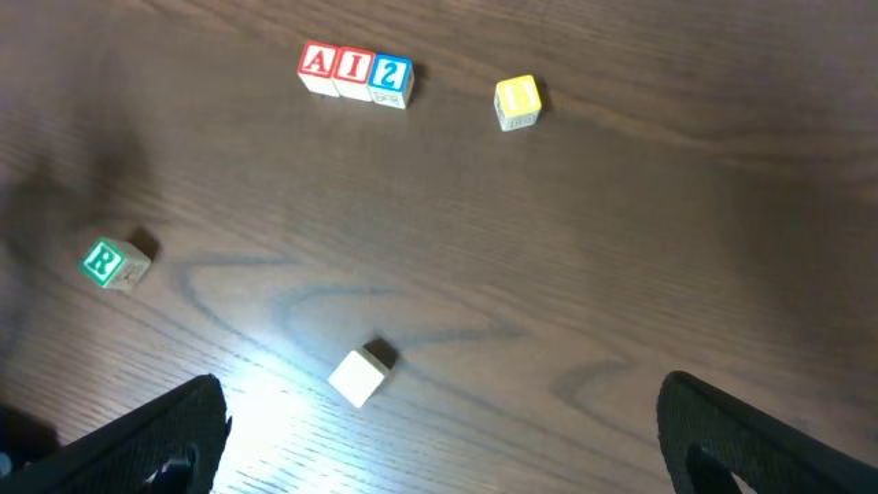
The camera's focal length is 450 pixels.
hand-cam up/down offset from the gripper's centerline to the red-and-white block @ x=318, y=62 (meters) = up 0.056
end effector approach offset of the yellow block @ x=516, y=89 (meters) = 0.298
tool tip to the red-and-white block @ x=318, y=62 along axis (meters) = 0.320
the yellow block @ x=516, y=89 alignment move from the tool axis (meters) = right 0.062; up 0.037
